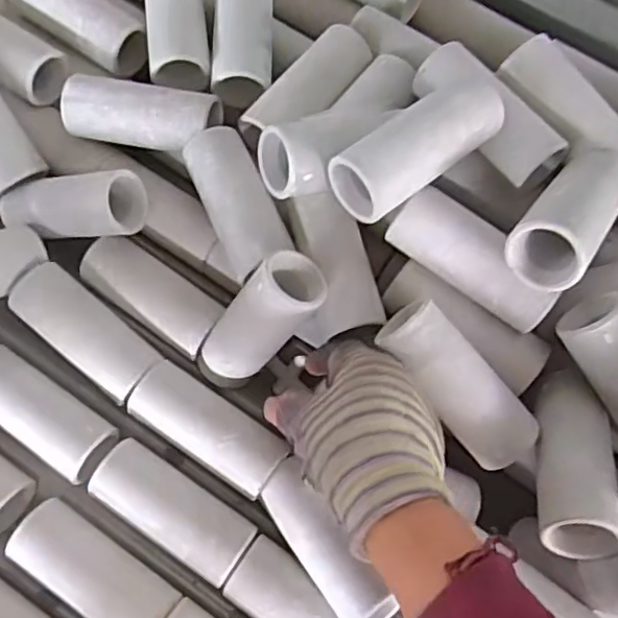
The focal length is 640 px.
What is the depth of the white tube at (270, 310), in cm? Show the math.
Edge pixels: (311, 260), (205, 375)
True span: about 9.4 cm
Span in pixels = sqrt((311 - 205)^2 + (375 - 260)^2) = 156 px
Distance = focal length * true span / span in pixels = 640 * 9.4 / 156 = 38.6 cm
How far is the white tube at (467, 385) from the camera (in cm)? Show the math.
Edge pixels: (394, 313), (529, 469)
True span: about 11.6 cm
Span in pixels = sqrt((529 - 394)^2 + (469 - 313)^2) = 206 px
Distance = focal length * true span / span in pixels = 640 * 11.6 / 206 = 36.0 cm
